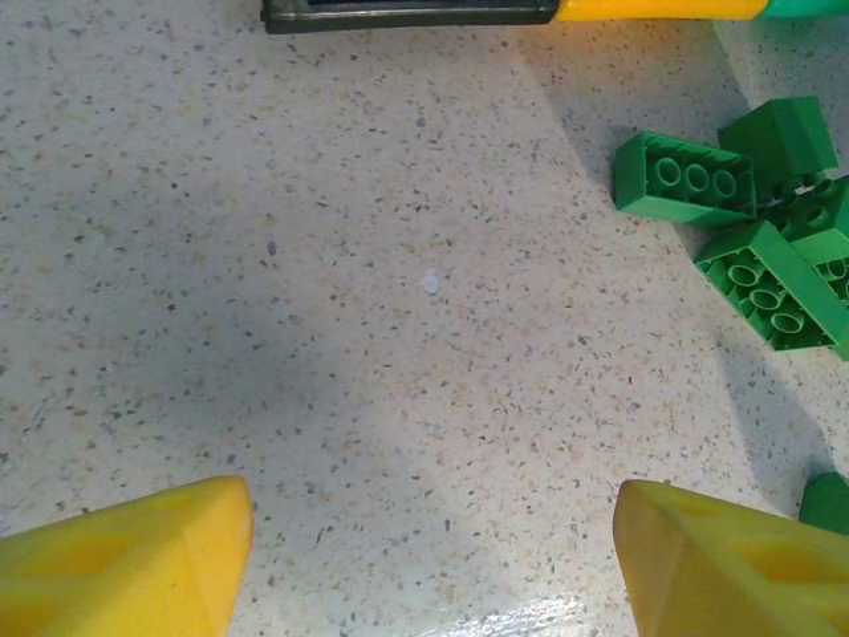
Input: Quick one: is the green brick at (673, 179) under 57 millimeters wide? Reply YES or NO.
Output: YES
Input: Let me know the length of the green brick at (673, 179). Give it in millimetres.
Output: 68 millimeters
